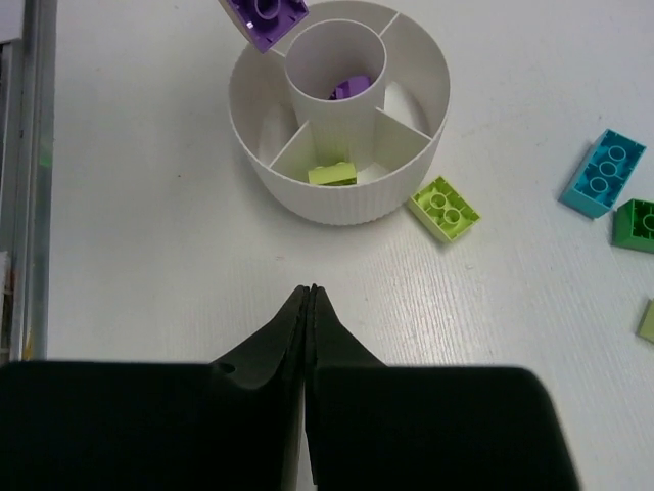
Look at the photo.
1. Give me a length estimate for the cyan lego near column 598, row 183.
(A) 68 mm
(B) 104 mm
A
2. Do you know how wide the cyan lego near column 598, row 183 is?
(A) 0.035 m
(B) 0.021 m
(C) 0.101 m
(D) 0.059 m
A
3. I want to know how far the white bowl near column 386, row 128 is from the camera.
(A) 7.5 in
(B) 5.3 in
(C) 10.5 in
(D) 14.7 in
C
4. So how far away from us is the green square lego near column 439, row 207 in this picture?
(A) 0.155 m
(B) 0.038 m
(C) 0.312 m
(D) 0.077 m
C
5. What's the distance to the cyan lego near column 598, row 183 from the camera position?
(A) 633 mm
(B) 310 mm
B
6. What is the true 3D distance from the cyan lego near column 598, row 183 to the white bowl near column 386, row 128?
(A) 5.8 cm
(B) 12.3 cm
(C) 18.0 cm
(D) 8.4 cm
C
